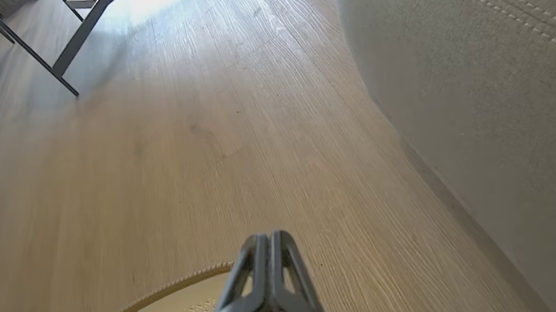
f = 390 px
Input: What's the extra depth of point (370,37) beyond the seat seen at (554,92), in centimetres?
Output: 19.5 centimeters
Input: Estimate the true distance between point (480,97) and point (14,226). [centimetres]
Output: 120.3 centimeters
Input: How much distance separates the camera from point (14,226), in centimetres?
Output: 106.0 centimeters
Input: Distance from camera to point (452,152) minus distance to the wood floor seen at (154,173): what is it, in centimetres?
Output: -54.9 centimeters
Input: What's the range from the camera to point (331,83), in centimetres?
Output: 79.0 centimeters
